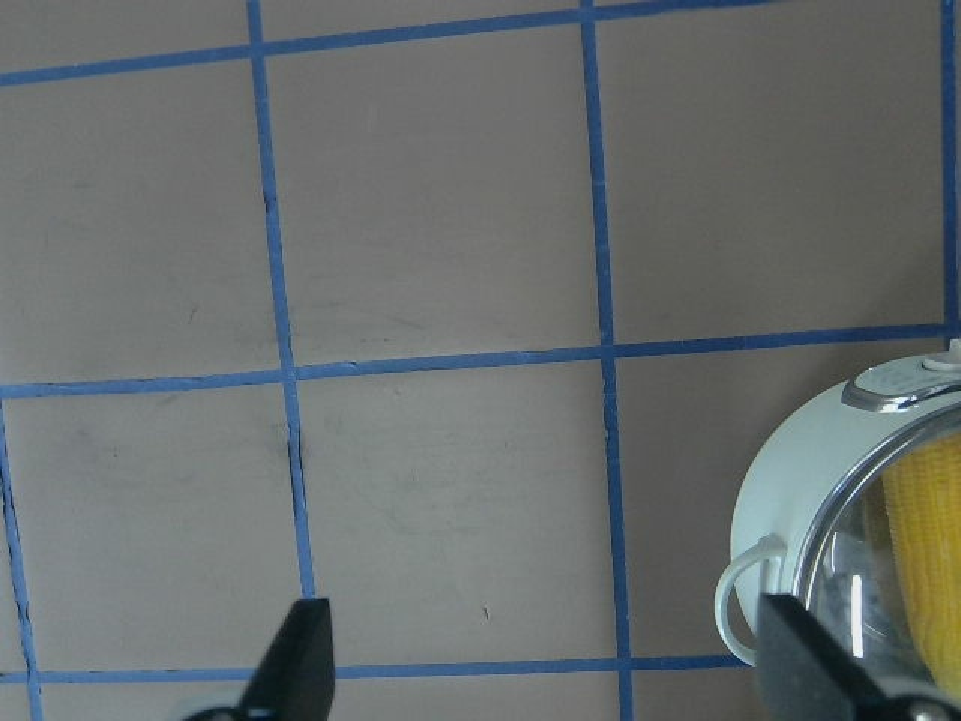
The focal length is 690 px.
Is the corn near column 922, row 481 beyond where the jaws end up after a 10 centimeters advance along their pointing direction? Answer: yes
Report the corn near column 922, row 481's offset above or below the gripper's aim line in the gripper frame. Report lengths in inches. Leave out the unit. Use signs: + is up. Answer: -1.5
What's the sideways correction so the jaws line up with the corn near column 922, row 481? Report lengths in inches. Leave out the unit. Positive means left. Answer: -9.7
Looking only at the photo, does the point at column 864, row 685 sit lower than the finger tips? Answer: yes
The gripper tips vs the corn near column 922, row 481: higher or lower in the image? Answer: lower
